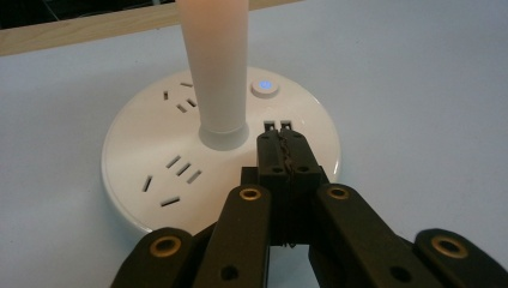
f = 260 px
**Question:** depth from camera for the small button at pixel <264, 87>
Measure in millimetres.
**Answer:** 146mm

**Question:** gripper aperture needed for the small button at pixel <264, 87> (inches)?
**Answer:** 0.6in

